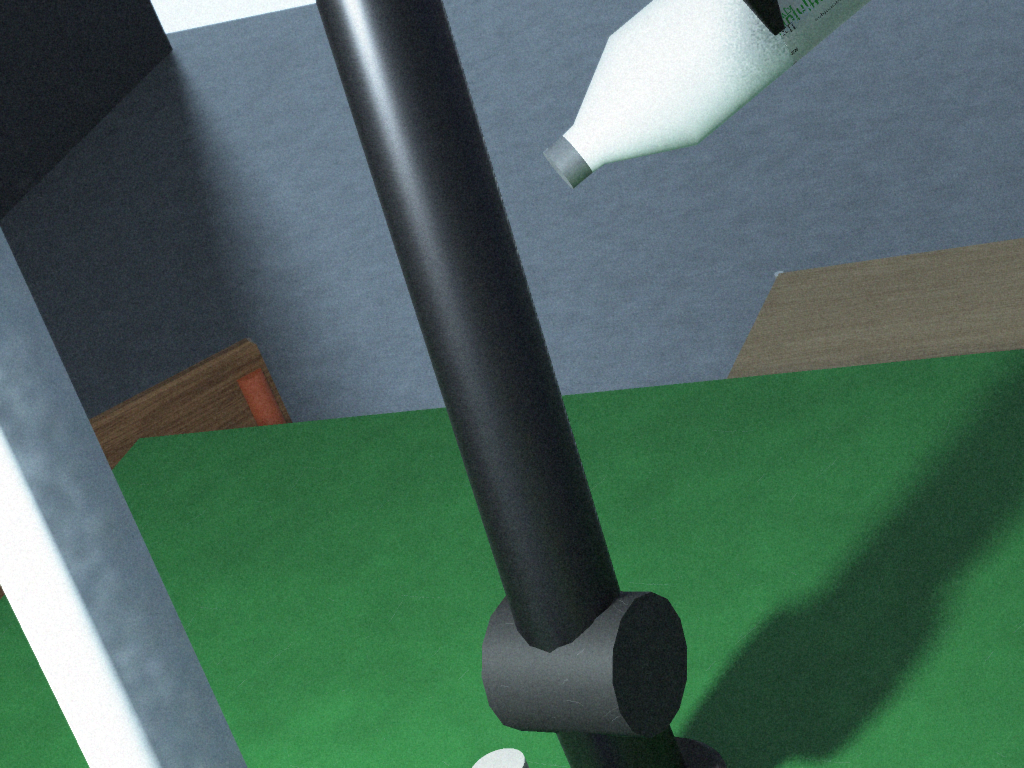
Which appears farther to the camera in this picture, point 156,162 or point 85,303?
point 156,162

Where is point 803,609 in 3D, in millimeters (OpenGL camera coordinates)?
(187, -145, -1556)

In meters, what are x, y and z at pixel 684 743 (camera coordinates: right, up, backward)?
(0.101, -0.210, -1.419)

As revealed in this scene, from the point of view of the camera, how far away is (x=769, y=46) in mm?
1498

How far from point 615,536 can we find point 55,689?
0.778m

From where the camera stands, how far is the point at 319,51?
238.75 inches

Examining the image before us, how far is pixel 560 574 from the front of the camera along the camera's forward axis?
1301mm

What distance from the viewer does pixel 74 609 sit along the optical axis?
95.2 cm

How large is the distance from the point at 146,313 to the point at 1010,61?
70.74 inches

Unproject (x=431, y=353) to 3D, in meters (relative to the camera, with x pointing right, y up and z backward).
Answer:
(-0.042, 0.016, -1.275)

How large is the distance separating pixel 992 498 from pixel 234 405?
3.561ft

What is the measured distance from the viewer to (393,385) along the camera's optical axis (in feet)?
14.040

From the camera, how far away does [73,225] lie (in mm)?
5595

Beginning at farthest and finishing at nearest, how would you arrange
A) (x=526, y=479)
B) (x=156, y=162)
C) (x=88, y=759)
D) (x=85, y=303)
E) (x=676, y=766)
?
(x=156, y=162), (x=85, y=303), (x=676, y=766), (x=526, y=479), (x=88, y=759)

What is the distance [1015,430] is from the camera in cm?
164.9

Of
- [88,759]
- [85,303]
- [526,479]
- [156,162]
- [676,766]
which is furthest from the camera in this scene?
[156,162]

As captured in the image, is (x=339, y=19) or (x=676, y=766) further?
(x=676, y=766)

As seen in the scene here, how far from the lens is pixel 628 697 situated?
1.309 metres

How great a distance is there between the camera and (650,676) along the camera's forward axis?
132.8cm

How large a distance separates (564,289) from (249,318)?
0.727 m

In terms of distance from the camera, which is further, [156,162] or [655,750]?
[156,162]

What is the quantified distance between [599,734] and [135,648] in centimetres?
43.2

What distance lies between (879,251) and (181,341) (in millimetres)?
1464
